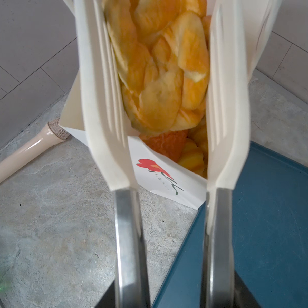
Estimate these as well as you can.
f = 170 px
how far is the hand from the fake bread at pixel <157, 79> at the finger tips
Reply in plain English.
Measured at the fingertips, my distance to the fake bread at pixel <157, 79> is 9.3cm.
